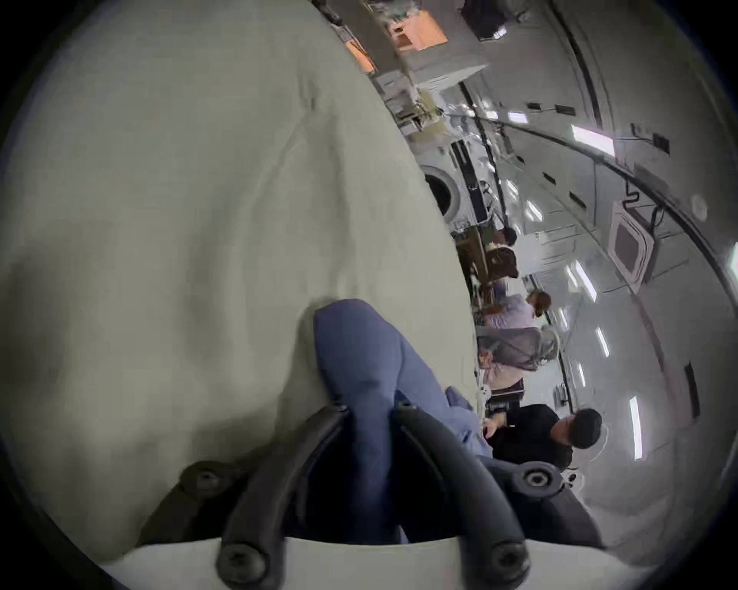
- For this image, determine the depth of pixel (494,373). Give it in m. Roughly is fine. Return JSON.
- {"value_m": 1.8}
- For this image, determine the depth of pixel (491,247). Give it in m. Roughly is fine. Return JSON.
- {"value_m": 1.5}
- For this image, determine the depth of pixel (554,334). Give it in m. Roughly is fine. Return JSON.
- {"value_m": 1.1}
- For this image, determine the depth of pixel (546,348). Give it in m. Roughly is fine. Return JSON.
- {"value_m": 1.1}
